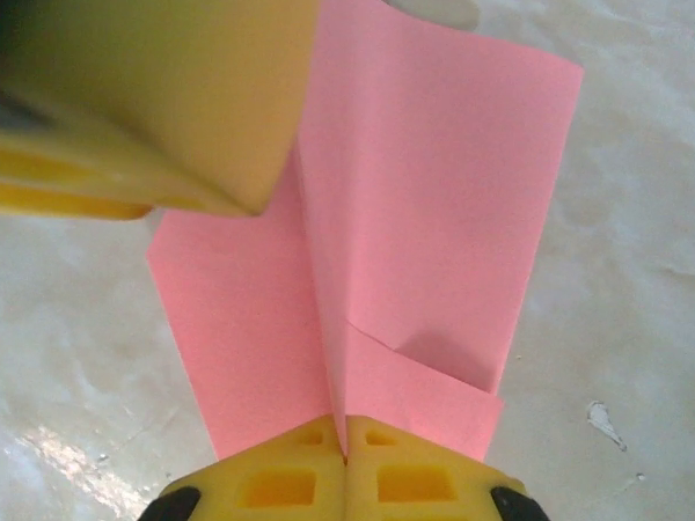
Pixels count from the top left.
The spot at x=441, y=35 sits 13.9cm from the camera.
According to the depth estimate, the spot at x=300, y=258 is 12.2cm from the camera.
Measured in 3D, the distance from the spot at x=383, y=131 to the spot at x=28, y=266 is 10.5cm.
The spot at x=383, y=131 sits 13.1cm from the camera.
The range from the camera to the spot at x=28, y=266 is 12.1cm.
